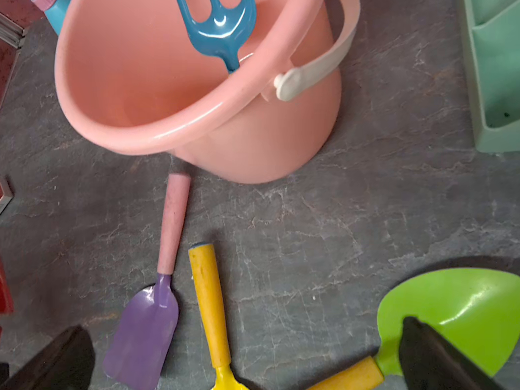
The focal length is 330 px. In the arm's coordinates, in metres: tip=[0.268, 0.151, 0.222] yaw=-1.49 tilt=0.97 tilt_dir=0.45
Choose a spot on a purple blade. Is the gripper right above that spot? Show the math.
Purple blade: at (134, 358)
Going straight down, the gripper lands at: (366, 327)
Error right in the image ≈ -0.224 m
Error up in the image ≈ -0.031 m
Image right, in the arm's axes = (cos(yaw), sin(yaw)) = (cos(-1.49), sin(-1.49)) = (0.081, -0.997)
Image up, in the arm's axes = (-sin(yaw), cos(yaw)) = (0.997, 0.081)
Move = error right × image right + error up × image up = -0.224 × (0.081, -0.997) + (-0.031) × (0.997, 0.081) = (-0.049, 0.221) m
Target = tip + move = (0.268, 0.151) + (-0.049, 0.221) = (0.219, 0.372) m
Distance to move = √((-0.049)² + 0.221²) = 0.226 m
Lined up (within 0.02 m)? 0.226 ≥ 0.02, so no
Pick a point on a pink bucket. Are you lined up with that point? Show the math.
Pink bucket: at (275, 118)
Going straight down, the gripper lands at: (366, 327)
Error right in the image ≈ -0.025 m
Error up in the image ≈ 0.124 m
Image right, in the arm's axes = (cos(yaw), sin(yaw)) = (cos(-1.49), sin(-1.49)) = (0.081, -0.997)
Image up, in the arm's axes = (-sin(yaw), cos(yaw)) = (0.997, 0.081)
Move = error right × image right + error up × image up = -0.025 × (0.081, -0.997) + 0.124 × (0.997, 0.081) = (0.122, 0.035) m
Target = tip + move = (0.268, 0.151) + (0.122, 0.035) = (0.390, 0.186) m
Distance to move = √(0.122² + 0.035²) = 0.127 m
Lined up (within 0.02 m)? 0.127 ≥ 0.02, so no
